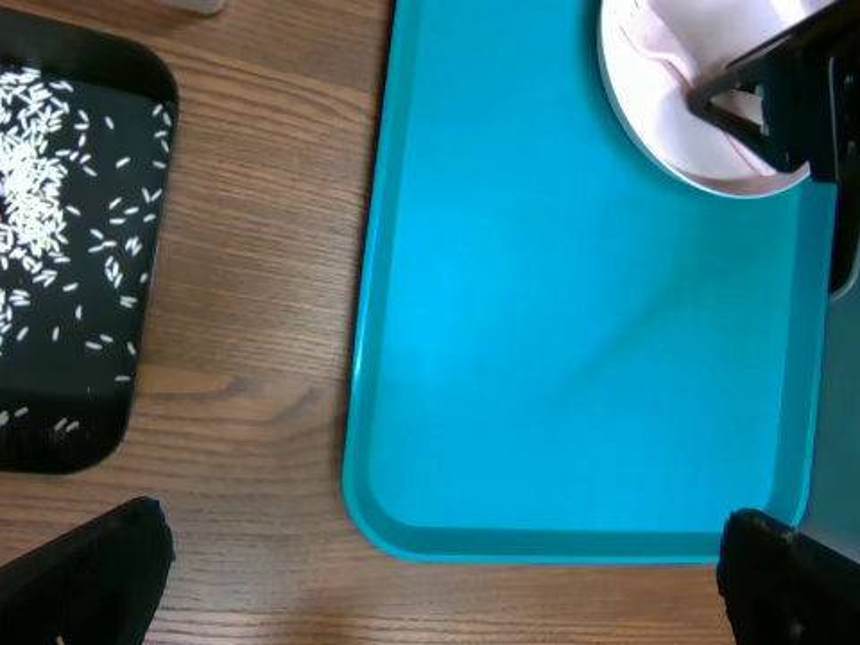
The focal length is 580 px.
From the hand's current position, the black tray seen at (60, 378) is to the left.
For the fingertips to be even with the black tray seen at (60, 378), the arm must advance 16 cm.
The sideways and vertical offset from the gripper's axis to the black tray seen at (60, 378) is 18 cm left and 7 cm down.
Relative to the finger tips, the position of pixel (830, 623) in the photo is lower.
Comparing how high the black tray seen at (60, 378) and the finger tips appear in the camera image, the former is higher.
